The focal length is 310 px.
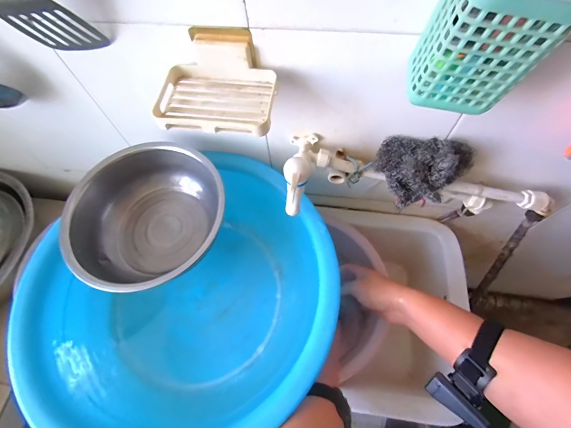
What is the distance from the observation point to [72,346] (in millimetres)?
415

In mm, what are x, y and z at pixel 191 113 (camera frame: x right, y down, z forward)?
(-106, -114, 344)

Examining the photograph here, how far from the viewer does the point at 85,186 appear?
41.9 cm

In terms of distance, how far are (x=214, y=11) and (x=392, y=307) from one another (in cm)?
42.8

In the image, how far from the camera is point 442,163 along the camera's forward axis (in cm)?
37.6

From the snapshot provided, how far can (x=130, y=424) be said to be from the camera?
382mm

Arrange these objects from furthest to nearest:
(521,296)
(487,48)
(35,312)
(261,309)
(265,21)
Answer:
(521,296) → (261,309) → (35,312) → (265,21) → (487,48)

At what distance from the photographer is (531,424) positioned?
0.302m

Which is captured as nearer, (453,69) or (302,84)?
(453,69)

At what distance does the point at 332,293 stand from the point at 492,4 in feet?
1.082

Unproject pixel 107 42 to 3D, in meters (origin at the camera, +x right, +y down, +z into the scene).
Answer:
(-0.203, -0.195, 0.348)

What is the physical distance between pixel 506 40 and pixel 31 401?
23.08 inches

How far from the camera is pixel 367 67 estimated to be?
13.40 inches

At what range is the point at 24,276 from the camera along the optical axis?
1.394 feet

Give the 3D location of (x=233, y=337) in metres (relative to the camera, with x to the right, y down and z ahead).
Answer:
(-0.085, 0.203, 0.503)

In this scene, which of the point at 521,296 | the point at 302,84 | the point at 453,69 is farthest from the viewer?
the point at 521,296

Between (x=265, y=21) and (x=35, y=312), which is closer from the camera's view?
(x=265, y=21)

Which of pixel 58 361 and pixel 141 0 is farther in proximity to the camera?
pixel 58 361

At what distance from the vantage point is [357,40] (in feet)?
1.031

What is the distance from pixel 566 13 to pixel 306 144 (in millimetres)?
296

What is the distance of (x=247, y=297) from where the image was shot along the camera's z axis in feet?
1.762

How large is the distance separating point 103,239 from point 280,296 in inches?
11.28

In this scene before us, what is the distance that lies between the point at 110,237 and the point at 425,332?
46.3 centimetres
